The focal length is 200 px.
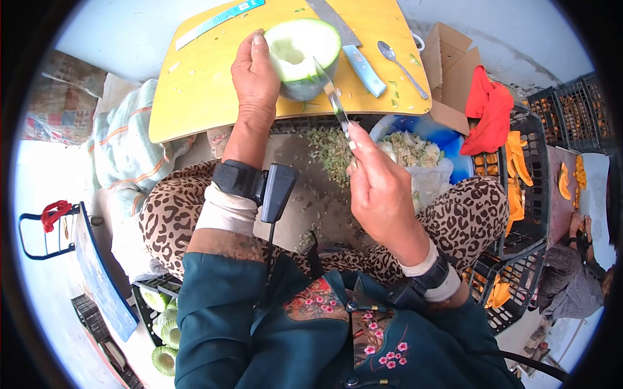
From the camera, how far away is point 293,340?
0.159 meters

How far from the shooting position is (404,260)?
0.211 metres

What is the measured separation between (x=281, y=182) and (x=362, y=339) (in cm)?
19.1

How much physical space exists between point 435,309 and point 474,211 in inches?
6.05

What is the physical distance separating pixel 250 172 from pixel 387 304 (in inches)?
9.08

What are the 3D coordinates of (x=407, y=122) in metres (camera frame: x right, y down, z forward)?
(0.261, -0.229, 0.513)

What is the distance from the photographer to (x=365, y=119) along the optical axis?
482 millimetres

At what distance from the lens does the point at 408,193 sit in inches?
7.61

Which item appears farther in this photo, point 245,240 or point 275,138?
point 275,138

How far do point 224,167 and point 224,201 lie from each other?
0.035 metres

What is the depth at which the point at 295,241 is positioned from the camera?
24.86 inches

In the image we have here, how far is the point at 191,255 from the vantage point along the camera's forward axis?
0.173m

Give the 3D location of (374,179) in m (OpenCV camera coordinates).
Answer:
(0.052, -0.020, 0.184)

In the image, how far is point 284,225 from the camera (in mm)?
618

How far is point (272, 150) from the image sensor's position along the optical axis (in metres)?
0.606

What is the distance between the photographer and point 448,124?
0.394 meters

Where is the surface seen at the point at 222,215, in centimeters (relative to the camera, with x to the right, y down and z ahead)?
(-10.1, 1.5, 19.2)

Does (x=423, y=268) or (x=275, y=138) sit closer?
(x=423, y=268)

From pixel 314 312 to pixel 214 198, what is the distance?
165 mm

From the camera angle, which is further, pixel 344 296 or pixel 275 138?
pixel 275 138

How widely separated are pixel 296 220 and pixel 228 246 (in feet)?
1.425
